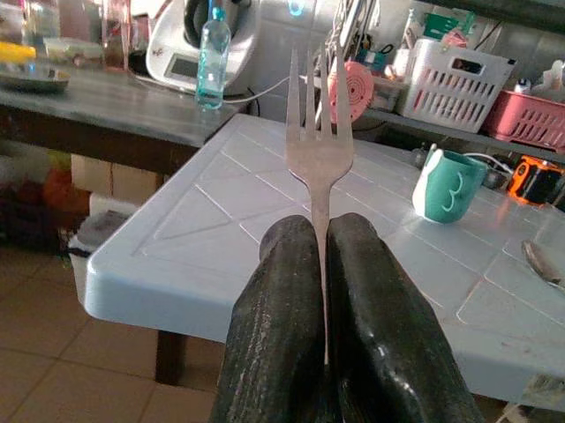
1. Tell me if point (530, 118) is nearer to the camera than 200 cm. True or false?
True
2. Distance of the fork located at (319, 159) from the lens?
~12.4 cm
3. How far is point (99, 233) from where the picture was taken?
~108.1 cm
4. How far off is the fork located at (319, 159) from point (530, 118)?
~103.7 cm
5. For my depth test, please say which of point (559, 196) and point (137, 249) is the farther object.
Point (559, 196)
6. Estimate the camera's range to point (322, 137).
~12.9 cm
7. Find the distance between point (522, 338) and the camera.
~31.0 cm
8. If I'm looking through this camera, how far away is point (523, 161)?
~78.7 cm
